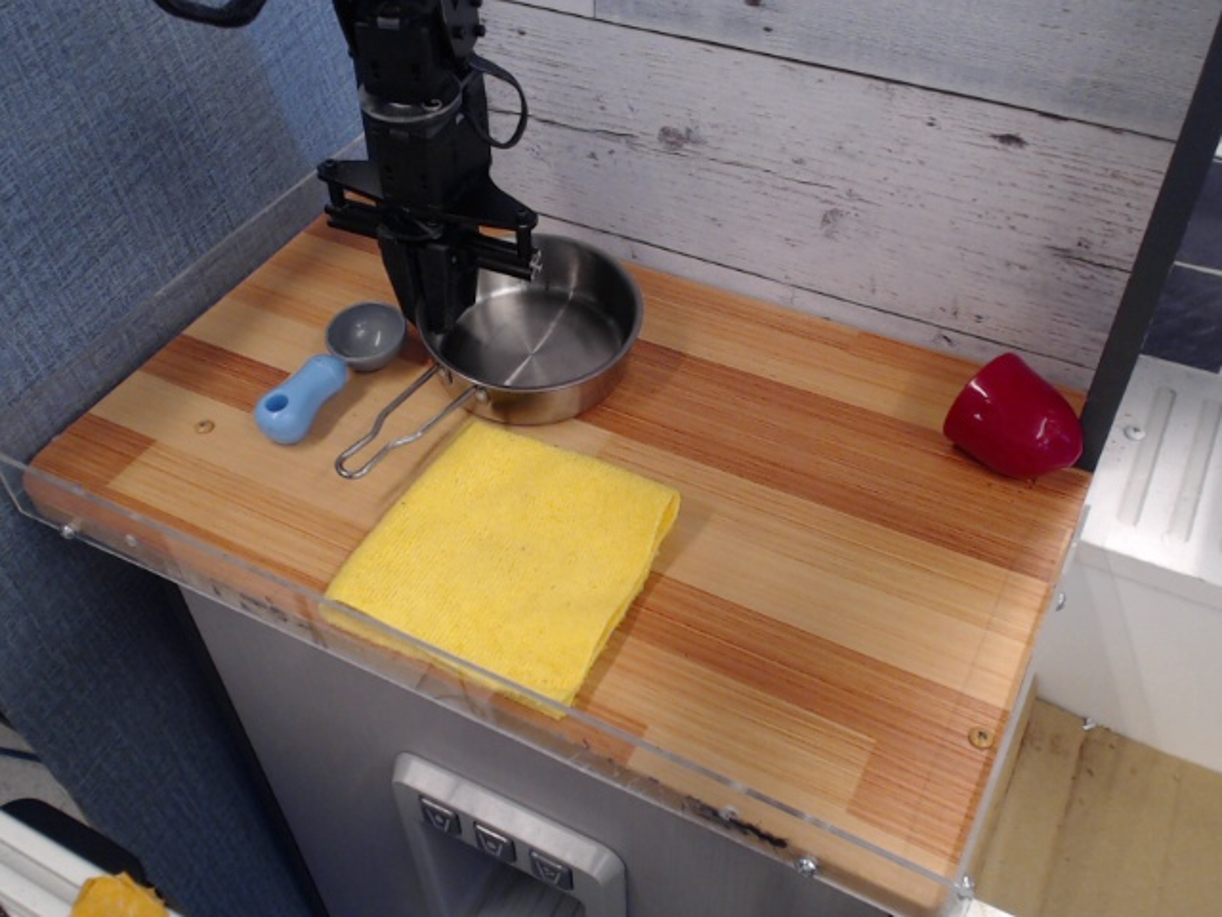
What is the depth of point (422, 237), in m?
0.500
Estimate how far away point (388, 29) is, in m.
0.424
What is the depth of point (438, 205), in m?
0.476
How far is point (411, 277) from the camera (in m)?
0.515
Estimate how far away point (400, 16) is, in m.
0.428
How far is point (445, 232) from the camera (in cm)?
49.1
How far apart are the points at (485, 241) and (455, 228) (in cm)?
1.4
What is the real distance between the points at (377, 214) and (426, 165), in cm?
5.5
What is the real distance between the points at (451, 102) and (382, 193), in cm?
5.4
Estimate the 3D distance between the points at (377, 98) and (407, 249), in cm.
7.2
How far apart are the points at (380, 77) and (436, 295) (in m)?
0.101
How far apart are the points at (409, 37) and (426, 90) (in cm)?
2.1
